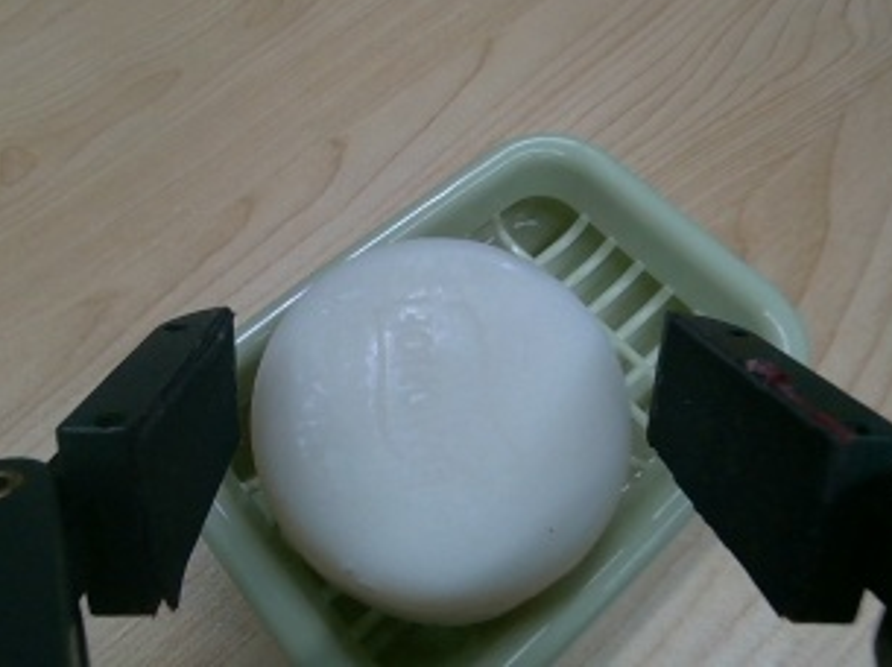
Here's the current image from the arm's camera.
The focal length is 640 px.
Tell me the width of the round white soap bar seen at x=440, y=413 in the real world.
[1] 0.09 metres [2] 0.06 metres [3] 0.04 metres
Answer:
[2]
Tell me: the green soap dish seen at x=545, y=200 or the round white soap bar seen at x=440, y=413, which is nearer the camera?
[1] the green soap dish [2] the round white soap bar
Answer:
[2]
